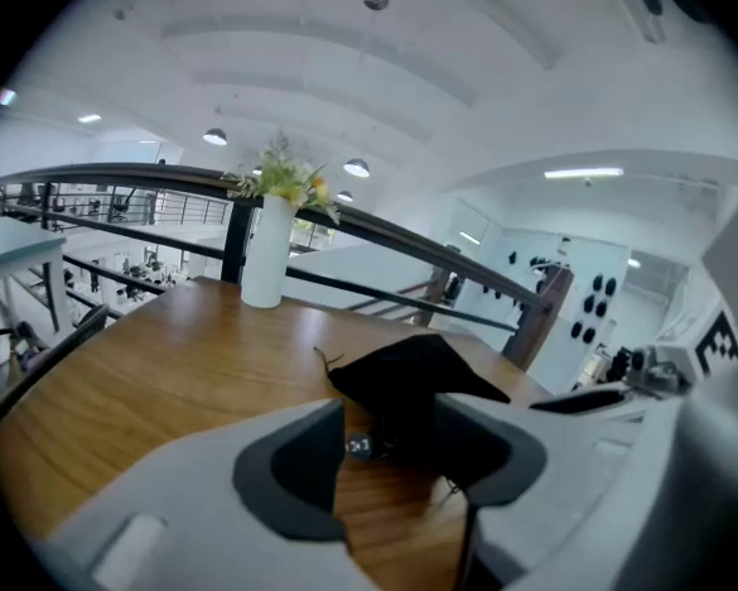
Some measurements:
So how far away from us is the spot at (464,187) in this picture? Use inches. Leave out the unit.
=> 95.9
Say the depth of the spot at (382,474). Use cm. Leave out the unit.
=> 15.6
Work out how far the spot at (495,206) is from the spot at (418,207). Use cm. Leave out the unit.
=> 165.6
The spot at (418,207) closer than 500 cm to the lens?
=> yes
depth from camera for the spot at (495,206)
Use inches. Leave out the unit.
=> 131.8
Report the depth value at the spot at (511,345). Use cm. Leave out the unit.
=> 102.0
